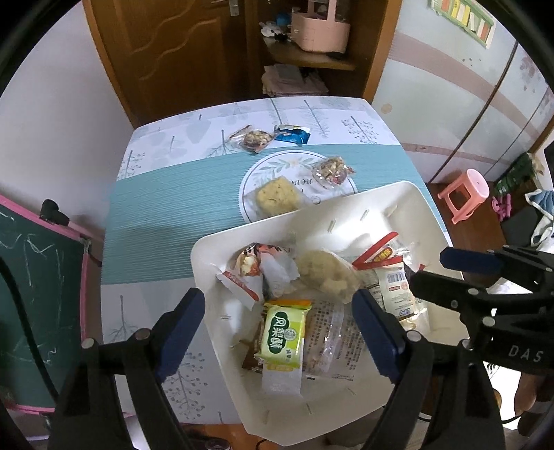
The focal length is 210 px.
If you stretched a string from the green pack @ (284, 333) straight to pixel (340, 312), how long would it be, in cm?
6.9

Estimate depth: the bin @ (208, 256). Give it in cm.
24.0

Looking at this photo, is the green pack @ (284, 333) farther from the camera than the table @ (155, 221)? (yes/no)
no

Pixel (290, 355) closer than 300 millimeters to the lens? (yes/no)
yes

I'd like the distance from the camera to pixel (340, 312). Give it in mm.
220

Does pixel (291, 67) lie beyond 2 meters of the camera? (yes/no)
no

